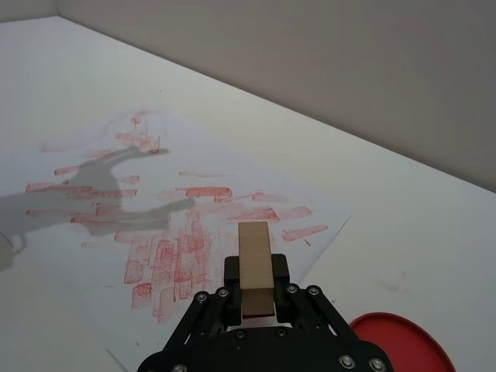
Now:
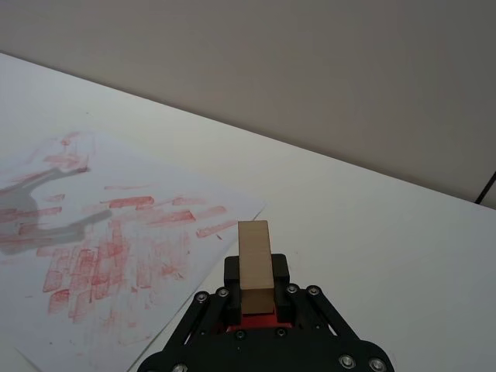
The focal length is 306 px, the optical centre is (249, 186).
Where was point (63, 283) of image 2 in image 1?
[144, 275]
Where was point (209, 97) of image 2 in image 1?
[284, 83]
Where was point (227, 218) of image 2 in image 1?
[314, 222]
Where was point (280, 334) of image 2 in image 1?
on the gripper
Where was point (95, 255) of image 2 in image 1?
[175, 248]
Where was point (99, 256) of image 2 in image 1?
[179, 249]
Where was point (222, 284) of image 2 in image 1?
hidden
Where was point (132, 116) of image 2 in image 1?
[201, 97]
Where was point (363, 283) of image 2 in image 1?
[477, 318]
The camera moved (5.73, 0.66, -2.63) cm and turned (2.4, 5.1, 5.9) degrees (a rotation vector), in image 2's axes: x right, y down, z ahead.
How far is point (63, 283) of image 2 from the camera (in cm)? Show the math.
Match in image 1: (144, 275)
Lens distortion: small
Without the rotation = (144, 275) rotated by (-2.4, -5.1, -5.9) degrees = (122, 305)
Parallax in x = 122 − 63 = 59 px
Pixels from centre = 122 − 249 = -127 px
Depth = (focal length × move right − pixels from centre × move ahead) ÷ parallax = (306 × 5.73 − (-127) × (-2.63)) ÷ 59 = (1753.38 − 334.01) ÷ 59 = 1419.37 ÷ 59 = 24.1 cm
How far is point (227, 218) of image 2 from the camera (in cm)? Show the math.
Match in image 1: (314, 222)
Lens distortion: small
Without the rotation = (314, 222) rotated by (-2.4, -5.1, -5.9) degrees = (290, 229)
Parallax in x = 290 − 227 = 63 px
Pixels from centre = 290 − 249 = 41 px
Depth = (focal length × move right − pixels from centre × move ahead) ÷ parallax = (306 × 5.73 − 41 × (-2.63)) ÷ 63 = (1753.38 − (-107.83)) ÷ 63 = 1861.21 ÷ 63 = 29.5 cm
